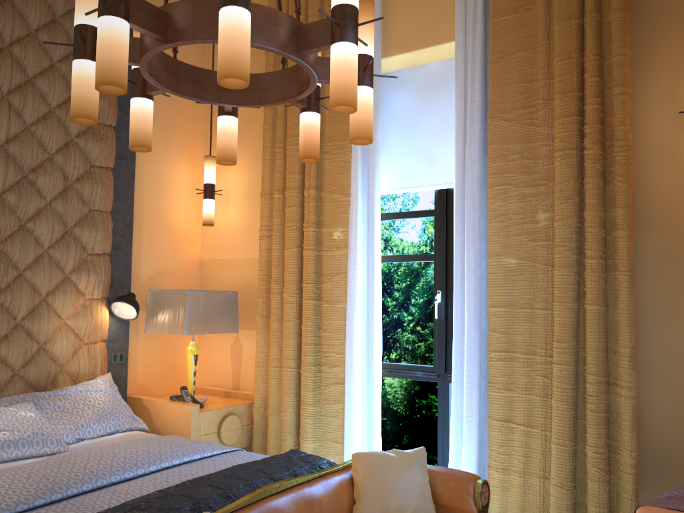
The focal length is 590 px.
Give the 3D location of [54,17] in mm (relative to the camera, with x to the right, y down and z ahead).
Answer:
(-1801, -1577, 3708)

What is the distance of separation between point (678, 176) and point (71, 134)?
11.6 feet

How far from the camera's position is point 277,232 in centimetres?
410

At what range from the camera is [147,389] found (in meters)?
4.34

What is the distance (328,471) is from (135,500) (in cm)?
82

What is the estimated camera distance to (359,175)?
12.6ft

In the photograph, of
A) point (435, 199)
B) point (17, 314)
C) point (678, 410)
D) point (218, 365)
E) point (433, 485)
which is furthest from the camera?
point (218, 365)

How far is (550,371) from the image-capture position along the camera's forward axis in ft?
10.3

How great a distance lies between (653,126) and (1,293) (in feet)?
12.1

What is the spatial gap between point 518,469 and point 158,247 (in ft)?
9.58

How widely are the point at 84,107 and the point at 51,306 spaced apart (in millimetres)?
2104

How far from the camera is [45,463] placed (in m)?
2.66

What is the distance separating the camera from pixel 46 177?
3.62 metres

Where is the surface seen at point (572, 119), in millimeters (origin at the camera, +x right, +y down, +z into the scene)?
(1194, -774, 3074)

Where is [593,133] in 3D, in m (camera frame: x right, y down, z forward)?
(1.28, -0.69, 3.01)

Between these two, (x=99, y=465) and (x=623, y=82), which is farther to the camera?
(x=623, y=82)

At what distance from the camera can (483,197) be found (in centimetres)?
344

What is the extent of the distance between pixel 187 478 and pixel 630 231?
7.89 ft

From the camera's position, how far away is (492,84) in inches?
133

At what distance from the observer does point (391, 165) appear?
414 cm

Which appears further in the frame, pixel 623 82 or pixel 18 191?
pixel 18 191

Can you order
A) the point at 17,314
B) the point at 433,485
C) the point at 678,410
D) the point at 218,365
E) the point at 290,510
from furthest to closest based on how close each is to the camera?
the point at 218,365, the point at 17,314, the point at 678,410, the point at 433,485, the point at 290,510

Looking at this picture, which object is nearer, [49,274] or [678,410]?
[678,410]
